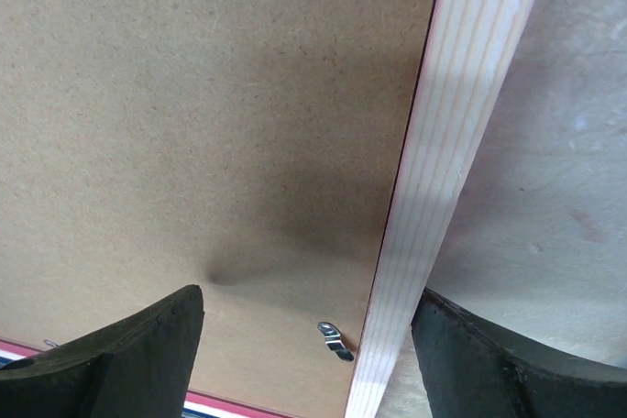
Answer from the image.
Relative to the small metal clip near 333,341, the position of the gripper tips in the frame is higher.
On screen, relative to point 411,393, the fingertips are higher.
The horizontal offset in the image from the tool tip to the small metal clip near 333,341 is 1.2cm right.
